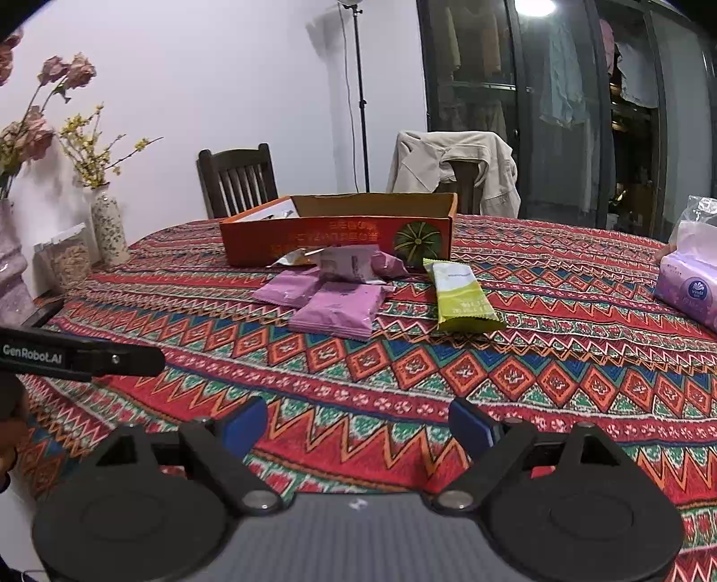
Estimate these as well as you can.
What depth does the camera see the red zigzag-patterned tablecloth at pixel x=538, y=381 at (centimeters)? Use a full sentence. The red zigzag-patterned tablecloth at pixel x=538, y=381 lies at roughly 20.6 centimeters from the camera.
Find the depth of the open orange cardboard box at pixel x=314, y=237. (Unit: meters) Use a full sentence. Measured from the camera, the open orange cardboard box at pixel x=314, y=237 is 0.404 meters away.
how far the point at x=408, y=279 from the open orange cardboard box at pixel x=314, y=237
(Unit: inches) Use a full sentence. Between the point at x=408, y=279 and the open orange cardboard box at pixel x=314, y=237, the distance is 5.1 inches.
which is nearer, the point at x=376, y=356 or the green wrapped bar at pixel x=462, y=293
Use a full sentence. In this photo, of the point at x=376, y=356 and the green wrapped bar at pixel x=462, y=293, the one closer to the camera is the point at x=376, y=356.
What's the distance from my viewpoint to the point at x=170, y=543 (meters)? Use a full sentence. From where the picture was taken, the point at x=170, y=543 is about 0.038 meters away.
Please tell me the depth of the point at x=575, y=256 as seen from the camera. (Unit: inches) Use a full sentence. The camera sees the point at x=575, y=256 at a depth of 16.9 inches.
